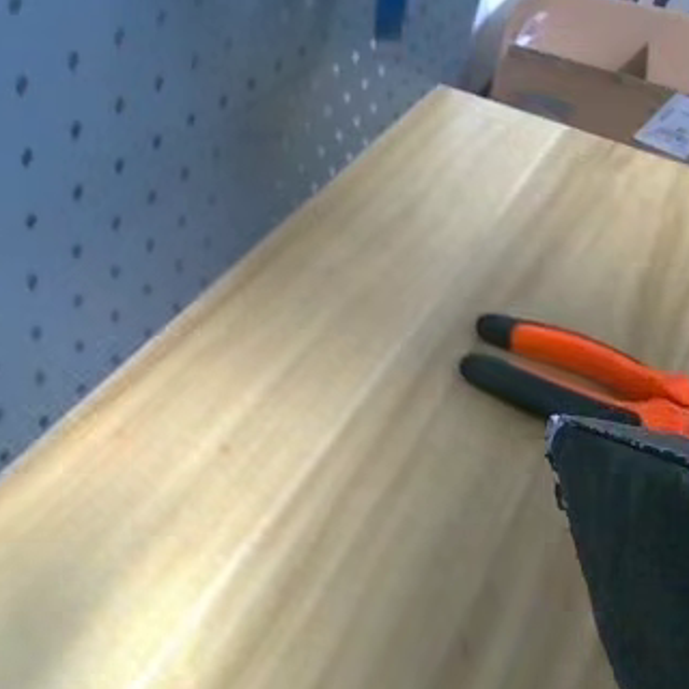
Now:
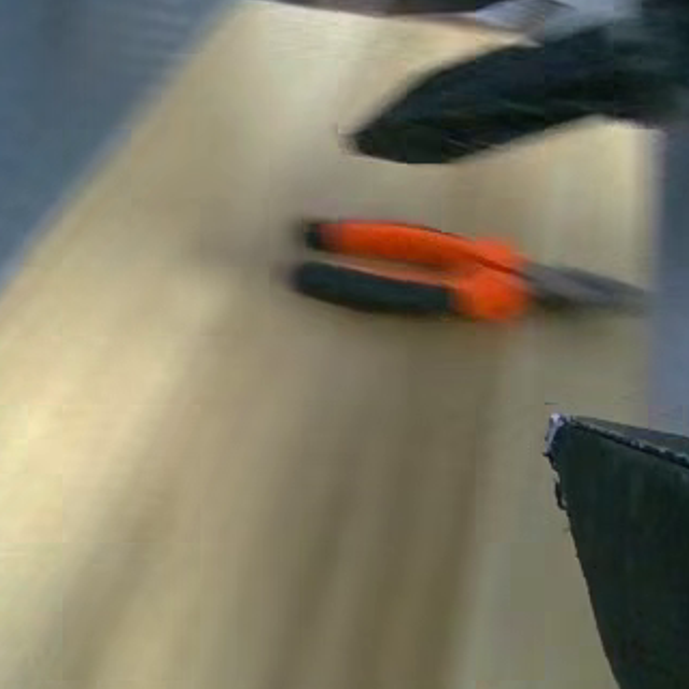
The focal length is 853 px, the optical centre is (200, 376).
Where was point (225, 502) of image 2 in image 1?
[373, 571]
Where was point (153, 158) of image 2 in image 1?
[342, 225]
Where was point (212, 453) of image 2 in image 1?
[366, 520]
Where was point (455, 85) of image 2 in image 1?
moved
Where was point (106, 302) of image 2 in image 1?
[281, 353]
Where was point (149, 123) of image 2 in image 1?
[341, 192]
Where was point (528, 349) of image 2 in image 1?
out of view
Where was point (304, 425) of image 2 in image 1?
[460, 513]
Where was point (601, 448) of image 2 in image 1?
on the gripper
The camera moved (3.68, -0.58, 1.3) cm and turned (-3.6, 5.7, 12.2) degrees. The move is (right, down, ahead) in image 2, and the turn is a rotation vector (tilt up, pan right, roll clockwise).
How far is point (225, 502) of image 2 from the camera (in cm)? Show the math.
Match in image 1: (373, 571)
Lens distortion: small
Without the rotation = (373, 571) rotated by (3.6, -5.7, -12.2) degrees = (316, 482)
Parallax in x = 316 - 225 = 91 px
Pixels from centre = 316 - 200 = 116 px
Depth = (focal length * move right - pixels from centre * move ahead) / parallax = (853 * 3.68 - 116 * 1.3) / 91 = (3139.04 - 150.8) / 91 = 2988.24 / 91 = 32.8 cm
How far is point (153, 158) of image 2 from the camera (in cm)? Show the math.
Match in image 1: (342, 225)
Lens distortion: small
Without the rotation = (342, 225) rotated by (3.6, -5.7, -12.2) degrees = (217, 153)
Parallax in x = 217 - 153 = 64 px
Pixels from centre = 217 - 200 = 17 px
Depth = (focal length * move right - pixels from centre * move ahead) / parallax = (853 * 3.68 - 17 * 1.3) / 64 = (3139.04 - 22.1) / 64 = 3116.94 / 64 = 48.7 cm
